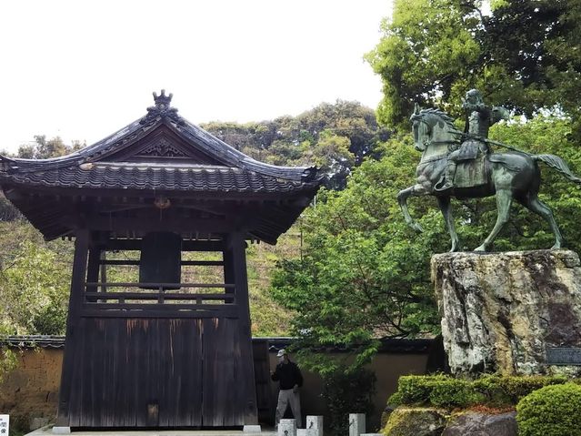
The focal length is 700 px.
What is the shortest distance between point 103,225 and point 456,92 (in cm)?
1146

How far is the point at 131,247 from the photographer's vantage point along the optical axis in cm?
1663

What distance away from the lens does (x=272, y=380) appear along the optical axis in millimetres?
16485

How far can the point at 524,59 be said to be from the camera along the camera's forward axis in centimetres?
1995

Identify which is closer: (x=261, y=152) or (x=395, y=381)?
(x=395, y=381)

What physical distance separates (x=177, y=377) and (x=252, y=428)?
1.78 meters

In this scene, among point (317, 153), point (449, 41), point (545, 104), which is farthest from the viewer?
point (317, 153)

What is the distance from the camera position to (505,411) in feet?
30.6

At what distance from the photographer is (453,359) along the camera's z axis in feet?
36.3

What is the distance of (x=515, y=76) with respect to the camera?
65.8ft

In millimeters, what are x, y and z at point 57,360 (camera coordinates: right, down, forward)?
(-5875, 3603, 17582)

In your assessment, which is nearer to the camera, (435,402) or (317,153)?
(435,402)

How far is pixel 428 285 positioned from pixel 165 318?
19.1 ft

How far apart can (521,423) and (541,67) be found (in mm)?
13512

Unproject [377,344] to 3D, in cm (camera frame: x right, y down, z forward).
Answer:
(189, 273, 1505)

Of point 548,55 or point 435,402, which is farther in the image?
point 548,55

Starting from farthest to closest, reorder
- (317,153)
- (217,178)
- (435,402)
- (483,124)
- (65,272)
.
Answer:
1. (317,153)
2. (65,272)
3. (217,178)
4. (483,124)
5. (435,402)

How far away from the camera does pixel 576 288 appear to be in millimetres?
10552

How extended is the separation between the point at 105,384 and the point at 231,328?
2.69 meters

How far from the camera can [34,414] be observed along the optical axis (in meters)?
17.1

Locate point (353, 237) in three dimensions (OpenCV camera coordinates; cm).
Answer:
(155, 47, 1723)

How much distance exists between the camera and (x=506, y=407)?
375 inches

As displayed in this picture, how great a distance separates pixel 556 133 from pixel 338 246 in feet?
22.1
